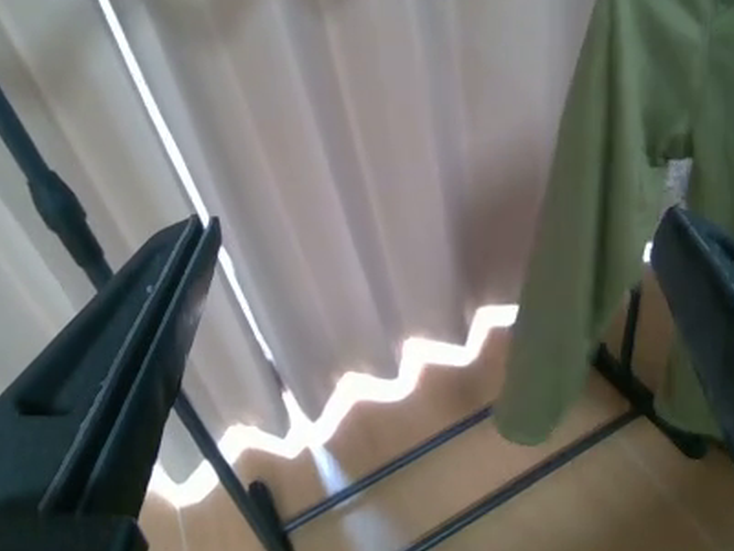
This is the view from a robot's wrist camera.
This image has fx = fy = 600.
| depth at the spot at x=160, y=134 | 0.71 m |
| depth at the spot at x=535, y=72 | 0.88 m |
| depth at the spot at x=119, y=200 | 0.75 m |
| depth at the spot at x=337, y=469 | 1.14 m |
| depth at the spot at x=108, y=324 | 0.12 m |
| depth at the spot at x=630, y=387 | 1.13 m |
